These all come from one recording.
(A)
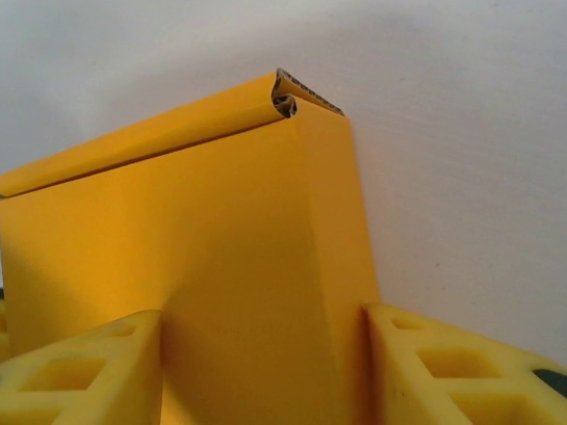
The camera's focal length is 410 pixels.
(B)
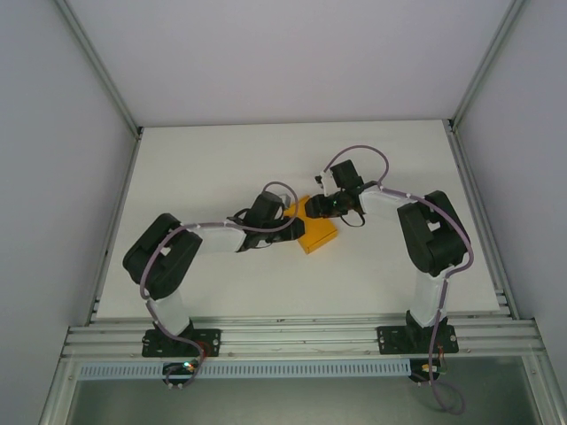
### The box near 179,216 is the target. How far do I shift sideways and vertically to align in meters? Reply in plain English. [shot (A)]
About 0.018m left and 0.026m up.

